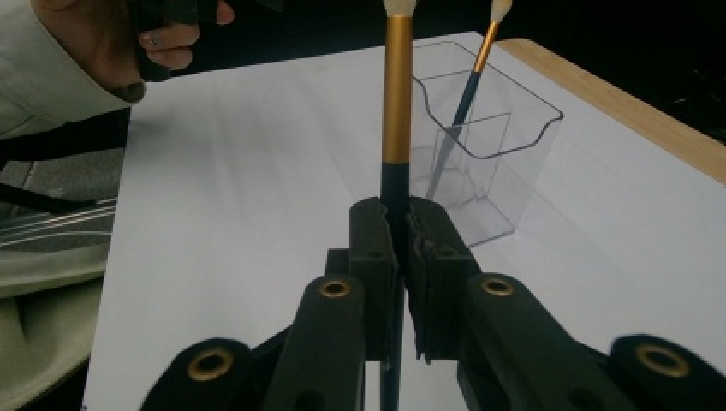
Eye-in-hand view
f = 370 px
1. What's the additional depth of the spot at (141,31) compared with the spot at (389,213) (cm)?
Around 20.7 cm
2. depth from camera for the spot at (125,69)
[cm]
Around 31.6 cm
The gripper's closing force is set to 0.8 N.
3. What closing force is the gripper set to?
0.8 N
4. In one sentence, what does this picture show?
A black gripper holds a brush upright over a white surface, with another brush standing in a clear plastic container behind it.
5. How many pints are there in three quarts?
There are six pints in three quarts.
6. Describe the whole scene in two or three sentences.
Two dark gripper jaws close around a brush with a dark handle and a gold-coloured band. Behind it, a clear plastic container on a white surface holds a similar brush. A person's hand and pale sleeve are at the upper left, and a strip of light wood shows at the right.
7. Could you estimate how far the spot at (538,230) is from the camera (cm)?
Around 29.0 cm
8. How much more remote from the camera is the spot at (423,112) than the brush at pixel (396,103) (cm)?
Around 17.5 cm
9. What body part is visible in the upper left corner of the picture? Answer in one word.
Hand
